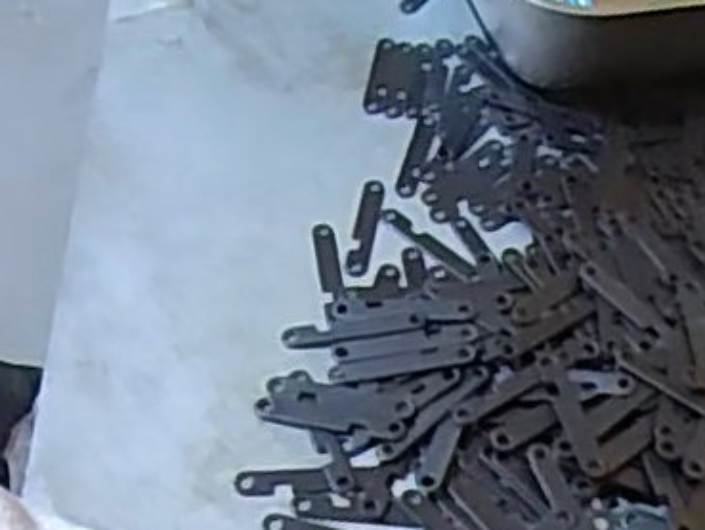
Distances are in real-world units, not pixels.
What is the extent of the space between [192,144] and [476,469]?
19.0 cm

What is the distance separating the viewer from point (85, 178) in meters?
0.481

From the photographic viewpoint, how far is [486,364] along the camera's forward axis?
0.427m

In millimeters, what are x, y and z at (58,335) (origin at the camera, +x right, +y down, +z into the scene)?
(-105, 25, 431)

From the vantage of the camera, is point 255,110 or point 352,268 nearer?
point 352,268

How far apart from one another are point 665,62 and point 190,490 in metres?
0.271

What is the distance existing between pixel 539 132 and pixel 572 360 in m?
0.129

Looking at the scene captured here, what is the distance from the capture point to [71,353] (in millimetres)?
427

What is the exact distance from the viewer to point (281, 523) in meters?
0.391

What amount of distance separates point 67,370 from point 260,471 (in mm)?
79

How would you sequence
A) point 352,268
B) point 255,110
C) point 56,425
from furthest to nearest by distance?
1. point 255,110
2. point 352,268
3. point 56,425

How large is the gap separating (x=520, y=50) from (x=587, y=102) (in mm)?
37

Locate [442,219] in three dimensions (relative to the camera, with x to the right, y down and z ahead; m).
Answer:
(0.036, -0.019, 0.483)

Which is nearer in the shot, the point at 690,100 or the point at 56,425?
the point at 56,425

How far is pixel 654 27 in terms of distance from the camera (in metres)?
0.493

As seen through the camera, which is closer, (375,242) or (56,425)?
(56,425)

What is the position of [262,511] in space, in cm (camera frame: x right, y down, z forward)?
(-2.9, 8.0, 39.3)

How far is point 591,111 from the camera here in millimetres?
528

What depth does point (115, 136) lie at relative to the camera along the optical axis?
499 mm

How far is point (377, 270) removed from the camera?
0.461m

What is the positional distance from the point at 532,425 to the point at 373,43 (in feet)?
0.708

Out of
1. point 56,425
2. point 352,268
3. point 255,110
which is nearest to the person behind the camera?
point 56,425

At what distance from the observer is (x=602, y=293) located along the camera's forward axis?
44.9cm
